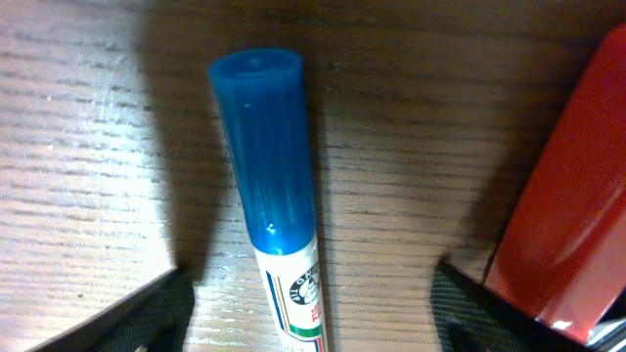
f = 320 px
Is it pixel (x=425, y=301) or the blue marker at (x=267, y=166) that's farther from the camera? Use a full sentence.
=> Seen from the camera, of pixel (x=425, y=301) and the blue marker at (x=267, y=166) the further one is pixel (x=425, y=301).
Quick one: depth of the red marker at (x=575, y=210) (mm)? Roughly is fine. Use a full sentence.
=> The camera sees the red marker at (x=575, y=210) at a depth of 57 millimetres.
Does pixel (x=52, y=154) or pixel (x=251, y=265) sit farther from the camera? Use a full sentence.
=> When pixel (x=52, y=154) and pixel (x=251, y=265) are compared by camera distance, the farther is pixel (x=251, y=265).
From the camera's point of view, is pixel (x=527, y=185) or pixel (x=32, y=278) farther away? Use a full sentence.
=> Of the two, pixel (x=32, y=278) and pixel (x=527, y=185), the farther is pixel (x=32, y=278).
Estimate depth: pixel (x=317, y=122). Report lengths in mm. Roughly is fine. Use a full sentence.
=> Pixel (x=317, y=122) appears at a camera distance of 64 millimetres.
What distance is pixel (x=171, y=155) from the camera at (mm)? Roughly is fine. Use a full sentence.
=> Along the camera's viewing axis, pixel (x=171, y=155) is 70 millimetres out.
